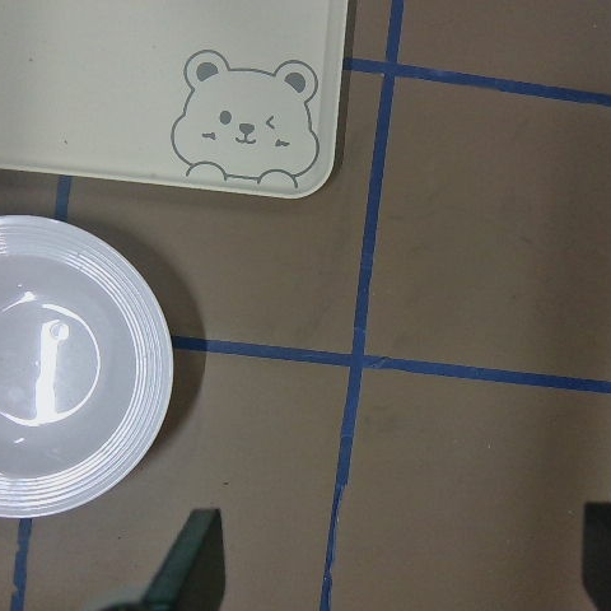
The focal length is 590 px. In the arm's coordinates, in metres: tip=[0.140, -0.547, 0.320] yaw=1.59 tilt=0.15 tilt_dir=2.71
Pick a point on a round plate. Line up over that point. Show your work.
Round plate: pixel (60, 343)
Where the gripper would land: (346, 391)
Error right in the image ≈ -0.225 m
Error up in the image ≈ 0.044 m
Image right, in the arm's axes = (cos(yaw), sin(yaw)) = (cos(1.59), sin(1.59)) = (-0.019, 1.000)
Image up, in the arm's axes = (-sin(yaw), cos(yaw)) = (-1.000, -0.019)
Move = error right × image right + error up × image up = -0.225 × (-0.019, 1.000) + 0.044 × (-1.000, -0.019) = (-0.040, -0.226) m
New position = tip + move = (0.140, -0.547) + (-0.040, -0.226) = (0.100, -0.773) m
Length of the move = √((-0.040)² + (-0.226)²) = 0.230 m
Lined up before moving (within 0.02 m)? 0.230 ≥ 0.02, so no
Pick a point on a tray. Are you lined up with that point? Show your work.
Tray: pixel (201, 94)
Where the gripper would land: (346, 391)
Error right in the image ≈ -0.113 m
Error up in the image ≈ 0.241 m
Image right, in the arm's axes = (cos(yaw), sin(yaw)) = (cos(1.59), sin(1.59)) = (-0.019, 1.000)
Image up, in the arm's axes = (-sin(yaw), cos(yaw)) = (-1.000, -0.019)
Move = error right × image right + error up × image up = -0.113 × (-0.019, 1.000) + 0.241 × (-1.000, -0.019) = (-0.239, -0.118) m
New position = tip + move = (0.140, -0.547) + (-0.239, -0.118) = (-0.099, -0.665) m
Length of the move = √((-0.239)² + (-0.118)²) = 0.267 m
Lined up (within 0.02 m)? 0.267 ≥ 0.02, so no
